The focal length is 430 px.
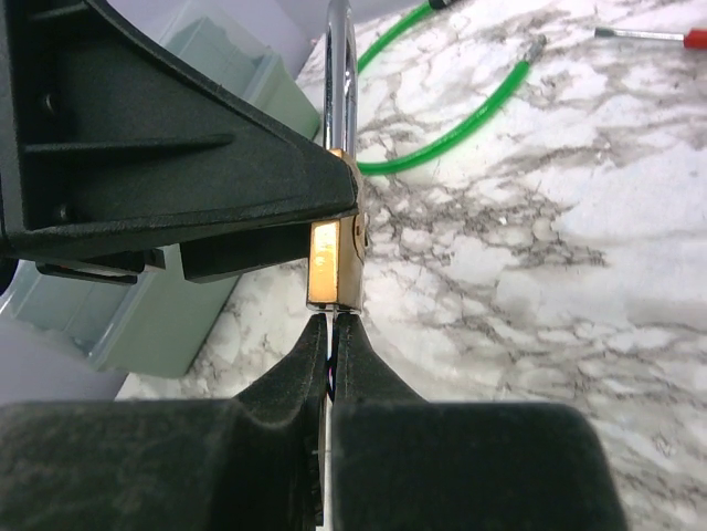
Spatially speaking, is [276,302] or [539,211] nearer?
[539,211]

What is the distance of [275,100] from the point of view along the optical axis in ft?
1.748

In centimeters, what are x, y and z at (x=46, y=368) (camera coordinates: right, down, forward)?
(-44.3, 14.3, 61.1)

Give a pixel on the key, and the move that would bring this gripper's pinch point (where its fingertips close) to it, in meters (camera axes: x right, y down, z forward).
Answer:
(328, 360), offset (-0.001, 0.003, -0.044)

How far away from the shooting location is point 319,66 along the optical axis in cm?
69.2

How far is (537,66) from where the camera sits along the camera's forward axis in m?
0.415

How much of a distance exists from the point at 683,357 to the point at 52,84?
12.58 inches

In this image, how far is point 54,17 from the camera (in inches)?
4.40

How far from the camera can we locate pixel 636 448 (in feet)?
0.801

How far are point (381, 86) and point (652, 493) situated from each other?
50.2cm

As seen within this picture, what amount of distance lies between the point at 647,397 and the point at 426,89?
39.0cm

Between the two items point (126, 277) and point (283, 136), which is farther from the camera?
point (126, 277)

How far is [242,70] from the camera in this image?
1.653 feet

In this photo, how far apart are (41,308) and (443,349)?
0.392 metres

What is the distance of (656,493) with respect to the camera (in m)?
0.231

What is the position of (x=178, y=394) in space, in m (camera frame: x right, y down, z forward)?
(-0.222, 0.156, 0.535)

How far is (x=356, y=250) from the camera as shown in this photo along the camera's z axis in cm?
13.2

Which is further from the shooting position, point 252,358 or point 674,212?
point 252,358
